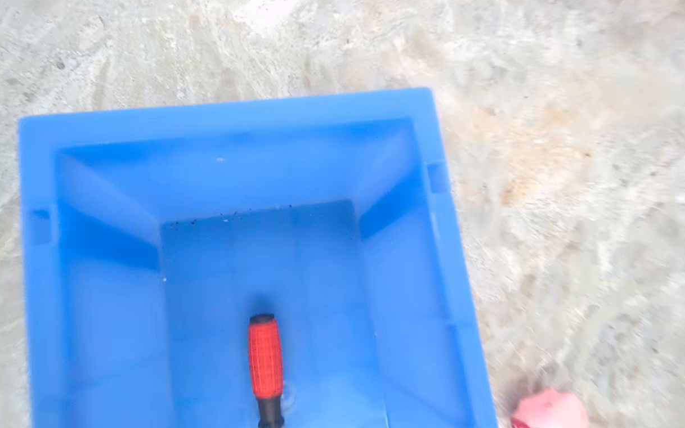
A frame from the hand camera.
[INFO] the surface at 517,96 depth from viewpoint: 30.0cm
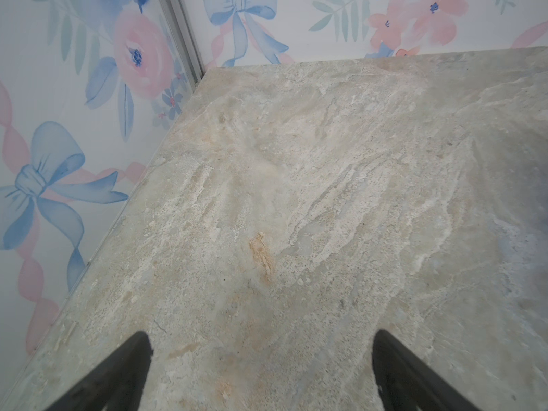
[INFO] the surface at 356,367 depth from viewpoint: 18.4cm
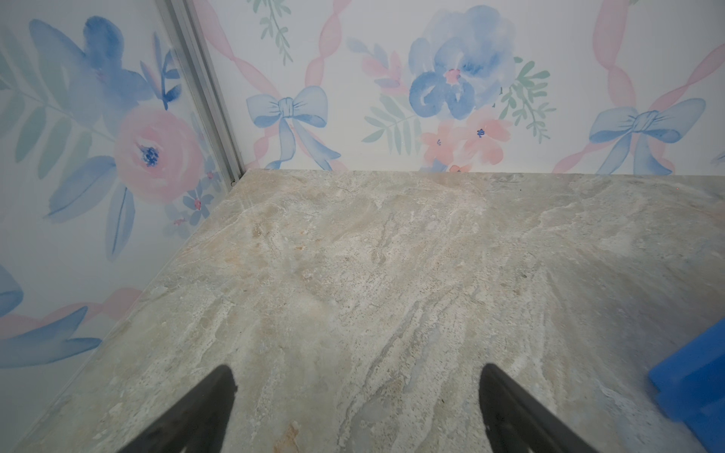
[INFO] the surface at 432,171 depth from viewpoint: 45.3cm
